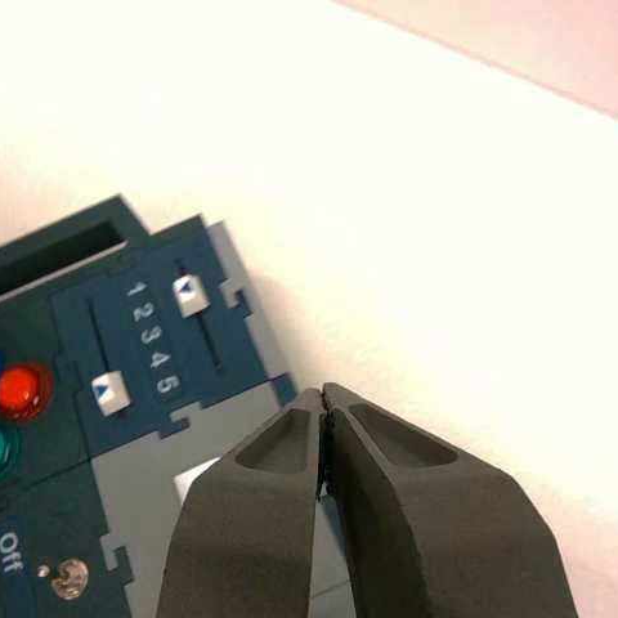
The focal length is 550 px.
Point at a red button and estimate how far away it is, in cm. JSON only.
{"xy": [21, 389], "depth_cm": 28.4}
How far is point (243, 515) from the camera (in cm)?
7.4
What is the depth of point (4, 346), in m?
0.304
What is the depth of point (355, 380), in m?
0.358
